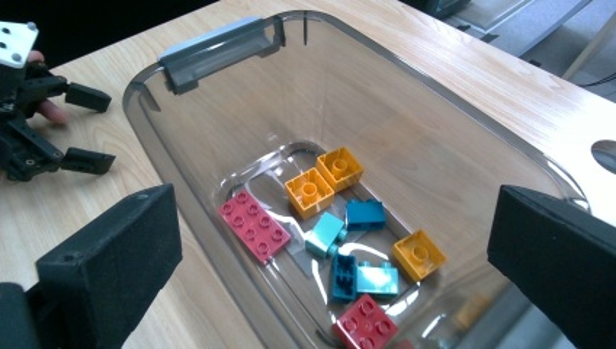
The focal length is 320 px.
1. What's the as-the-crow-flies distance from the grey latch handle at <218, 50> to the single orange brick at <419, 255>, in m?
Roughly 0.221 meters.
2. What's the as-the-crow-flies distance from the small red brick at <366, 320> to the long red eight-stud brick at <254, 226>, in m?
Roughly 0.113 meters.
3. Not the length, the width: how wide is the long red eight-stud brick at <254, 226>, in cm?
Something like 3.0 centimeters.
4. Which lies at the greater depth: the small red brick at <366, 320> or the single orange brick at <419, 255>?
I think the single orange brick.
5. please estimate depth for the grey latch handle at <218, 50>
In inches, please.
I'd estimate 9.1 inches.
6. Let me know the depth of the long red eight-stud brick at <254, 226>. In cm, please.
Roughly 26.5 centimeters from the viewpoint.
